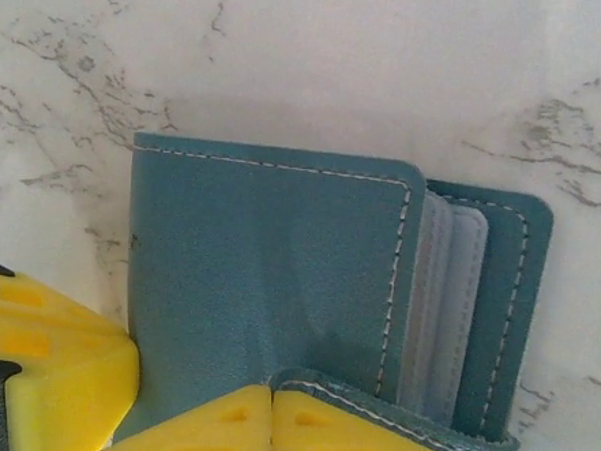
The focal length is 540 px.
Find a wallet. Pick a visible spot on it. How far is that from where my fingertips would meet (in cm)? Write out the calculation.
Where the fingertips would meet: at (271, 418), depth: about 9.3 cm
Wallet: at (352, 281), depth: about 9.8 cm
Forward = object depth - fingertip depth = 9.8 - 9.3 = 0.5 cm
Right of the fingertips: about 1.5 cm
Down from the fingertips: about -2.3 cm
Total distance = sqrt(forward^2 + right^2 + down^2) = sqrt(0.5^2 + 1.5^2 + (-2.3)^2) = 2.8 cm
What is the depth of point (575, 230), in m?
0.091
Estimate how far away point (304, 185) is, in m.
0.103
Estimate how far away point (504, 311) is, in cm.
9.3
